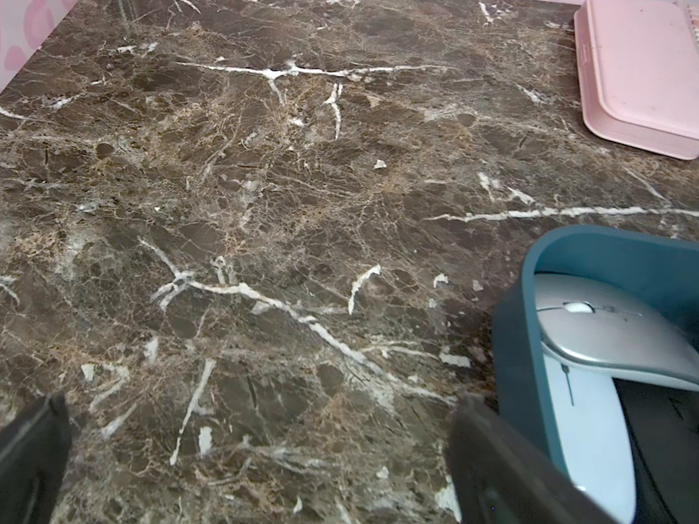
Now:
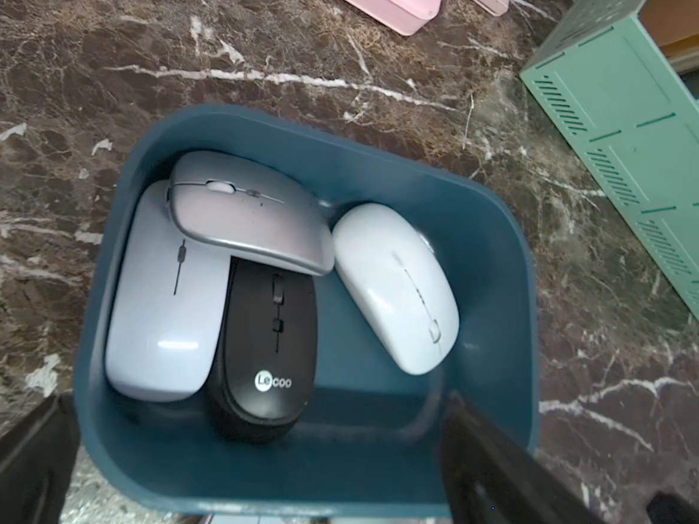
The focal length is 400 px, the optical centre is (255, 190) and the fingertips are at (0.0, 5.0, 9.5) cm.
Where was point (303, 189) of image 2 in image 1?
[652, 308]
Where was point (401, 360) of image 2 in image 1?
out of view
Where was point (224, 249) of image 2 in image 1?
[605, 369]
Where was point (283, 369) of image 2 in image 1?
out of view
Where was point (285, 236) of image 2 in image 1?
[661, 351]
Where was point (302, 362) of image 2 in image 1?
out of view
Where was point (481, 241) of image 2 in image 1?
out of view
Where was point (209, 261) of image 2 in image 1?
[594, 382]
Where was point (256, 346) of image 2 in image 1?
[691, 477]
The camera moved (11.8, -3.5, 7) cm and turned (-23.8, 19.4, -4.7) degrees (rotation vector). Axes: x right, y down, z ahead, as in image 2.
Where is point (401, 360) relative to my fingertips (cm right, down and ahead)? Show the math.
Same point in image 1: out of view, so can't triangulate
Depth ≈ 24.9 cm
Right of the camera ≈ 9.1 cm
Down from the camera ≈ 9.9 cm
Offset = (right, down, depth) - fingertips = (9.1, 9.9, 24.9) - (0.0, 5.0, 9.5) = (9.1, 4.9, 15.4) cm
Would closing now pinch that exact spot? no
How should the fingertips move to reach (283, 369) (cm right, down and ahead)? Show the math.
Same point in image 1: out of view, so can't triangulate
Depth ≈ 21.4 cm
Right of the camera ≈ 1.5 cm
Down from the camera ≈ 9.0 cm
Offset = (right, down, depth) - fingertips = (1.5, 9.0, 21.4) - (0.0, 5.0, 9.5) = (1.5, 4.0, 11.9) cm
Would closing now pinch that exact spot? no
